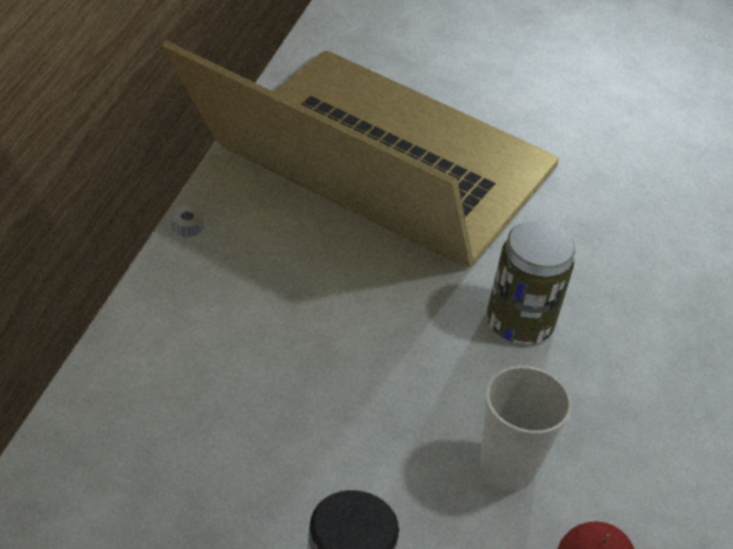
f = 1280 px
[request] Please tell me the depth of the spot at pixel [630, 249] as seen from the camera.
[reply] 1.48 metres
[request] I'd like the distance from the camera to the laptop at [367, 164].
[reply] 1.31 metres
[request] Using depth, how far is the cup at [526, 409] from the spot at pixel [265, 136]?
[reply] 0.43 metres
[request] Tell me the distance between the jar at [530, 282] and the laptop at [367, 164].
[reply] 0.20 metres
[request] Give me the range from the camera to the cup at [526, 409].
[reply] 1.22 metres
